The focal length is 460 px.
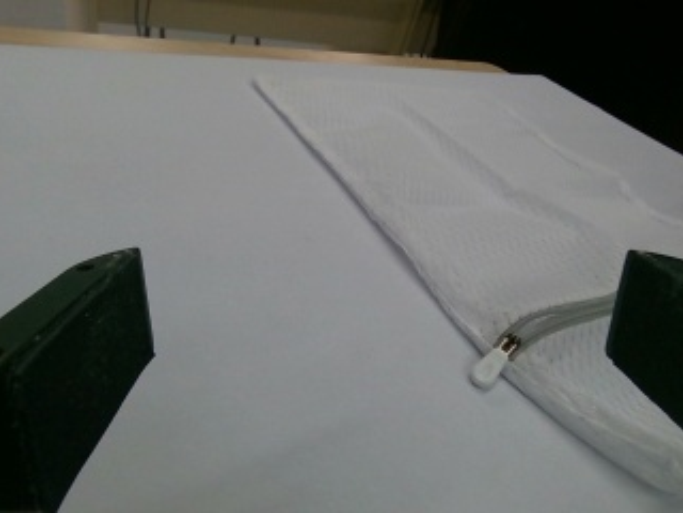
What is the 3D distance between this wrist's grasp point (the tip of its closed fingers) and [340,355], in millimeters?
106

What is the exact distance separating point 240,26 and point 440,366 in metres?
1.807

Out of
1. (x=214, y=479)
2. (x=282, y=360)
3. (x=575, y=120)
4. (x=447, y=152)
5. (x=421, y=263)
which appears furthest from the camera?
(x=575, y=120)

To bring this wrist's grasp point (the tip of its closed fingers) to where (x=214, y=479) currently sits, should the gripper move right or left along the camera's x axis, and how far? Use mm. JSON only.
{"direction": "left", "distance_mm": 51}

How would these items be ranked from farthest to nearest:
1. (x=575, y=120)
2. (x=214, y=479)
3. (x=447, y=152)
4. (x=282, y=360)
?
(x=575, y=120), (x=447, y=152), (x=282, y=360), (x=214, y=479)

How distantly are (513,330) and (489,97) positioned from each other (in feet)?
1.225

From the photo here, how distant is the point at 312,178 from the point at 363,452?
18.8 cm

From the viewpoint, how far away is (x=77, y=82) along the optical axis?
1.100 feet

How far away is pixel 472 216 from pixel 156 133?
223 millimetres

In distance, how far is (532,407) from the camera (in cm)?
21.5

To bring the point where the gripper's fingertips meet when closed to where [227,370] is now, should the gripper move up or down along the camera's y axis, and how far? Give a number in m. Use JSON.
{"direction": "down", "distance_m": 0.045}

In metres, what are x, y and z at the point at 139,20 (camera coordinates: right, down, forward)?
(-0.711, -0.831, 1.604)

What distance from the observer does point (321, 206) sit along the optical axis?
0.291 meters

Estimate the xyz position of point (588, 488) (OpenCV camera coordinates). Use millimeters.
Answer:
(100, 95, 190)

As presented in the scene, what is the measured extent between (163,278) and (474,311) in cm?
16.1

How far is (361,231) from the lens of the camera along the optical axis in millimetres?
282

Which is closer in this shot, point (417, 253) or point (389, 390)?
point (389, 390)

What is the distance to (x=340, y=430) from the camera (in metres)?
0.182

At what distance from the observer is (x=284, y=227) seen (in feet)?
0.873

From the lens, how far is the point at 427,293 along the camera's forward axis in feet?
0.837

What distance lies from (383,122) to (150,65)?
0.203 meters

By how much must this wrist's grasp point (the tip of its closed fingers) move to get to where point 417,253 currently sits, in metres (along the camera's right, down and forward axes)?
(0.038, -0.004, 0.166)

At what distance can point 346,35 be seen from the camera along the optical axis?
1.849 m

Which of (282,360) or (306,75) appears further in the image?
(306,75)

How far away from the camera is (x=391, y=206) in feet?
1.013

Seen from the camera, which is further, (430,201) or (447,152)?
(447,152)

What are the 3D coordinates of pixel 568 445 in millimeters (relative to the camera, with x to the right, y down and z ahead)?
(99, 83, 204)
